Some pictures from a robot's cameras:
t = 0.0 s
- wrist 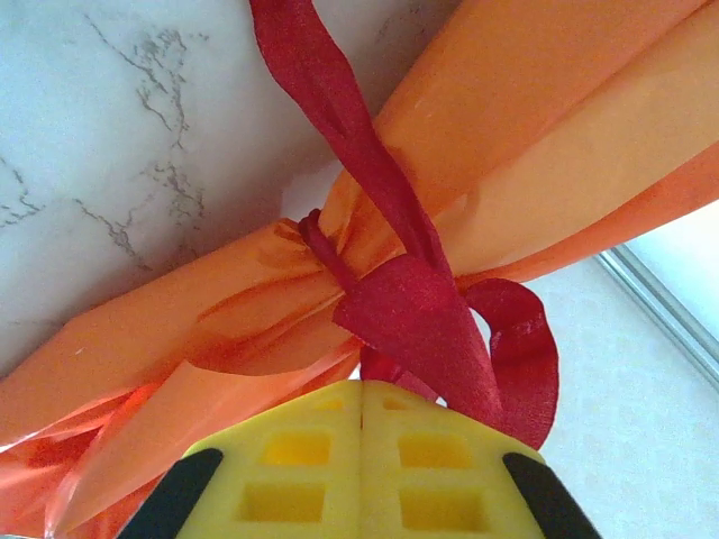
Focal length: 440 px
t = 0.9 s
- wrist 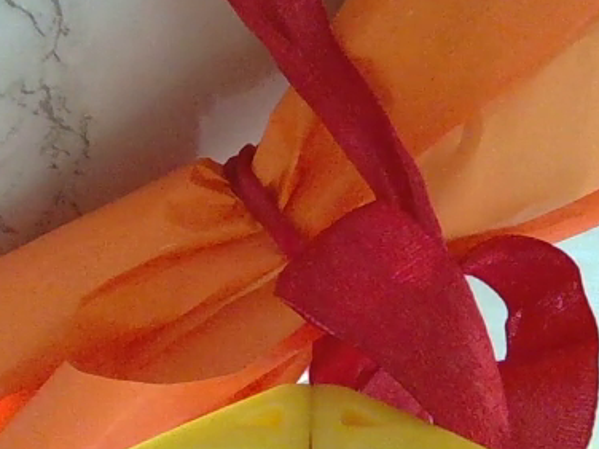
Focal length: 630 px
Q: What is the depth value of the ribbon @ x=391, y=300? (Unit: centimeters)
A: 9.1 cm.
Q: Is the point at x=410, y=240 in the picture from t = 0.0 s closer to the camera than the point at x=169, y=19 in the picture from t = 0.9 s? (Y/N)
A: Y.
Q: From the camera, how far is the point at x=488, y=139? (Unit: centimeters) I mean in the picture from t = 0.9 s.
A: 10.9 cm.
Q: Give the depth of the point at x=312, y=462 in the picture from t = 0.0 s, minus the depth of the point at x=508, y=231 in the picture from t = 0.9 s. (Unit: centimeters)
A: -5.8 cm.
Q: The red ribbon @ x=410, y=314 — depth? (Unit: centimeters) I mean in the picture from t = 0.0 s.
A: 9.2 cm.
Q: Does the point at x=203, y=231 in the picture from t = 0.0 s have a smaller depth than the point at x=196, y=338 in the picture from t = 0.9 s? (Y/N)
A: N.
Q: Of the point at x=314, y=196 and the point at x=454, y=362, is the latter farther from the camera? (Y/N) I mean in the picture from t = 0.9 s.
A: N.
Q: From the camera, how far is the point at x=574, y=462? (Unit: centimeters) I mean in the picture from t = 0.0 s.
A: 61.4 cm.
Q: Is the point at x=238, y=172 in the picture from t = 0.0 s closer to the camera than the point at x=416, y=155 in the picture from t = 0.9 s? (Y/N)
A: N.
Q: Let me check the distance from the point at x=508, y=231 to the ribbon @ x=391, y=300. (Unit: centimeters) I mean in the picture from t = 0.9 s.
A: 5.1 cm.
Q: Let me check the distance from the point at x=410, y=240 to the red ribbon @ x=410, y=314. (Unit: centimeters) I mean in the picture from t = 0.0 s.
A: 1.8 cm.
